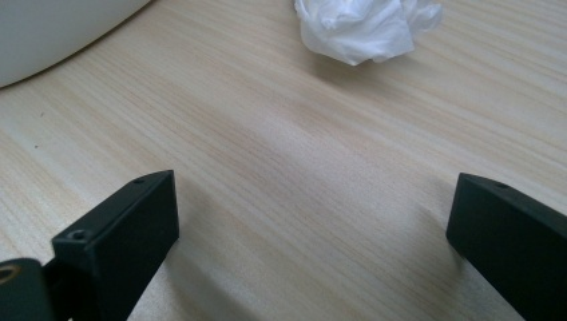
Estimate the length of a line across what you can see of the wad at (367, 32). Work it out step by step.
Actual size ≈ 4.5 cm
Opposite edges: (301, 32), (420, 32)
Apparent size = 420 − 301 = 119 px
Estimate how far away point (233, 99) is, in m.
0.124
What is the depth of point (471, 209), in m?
0.075
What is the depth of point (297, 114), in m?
0.120
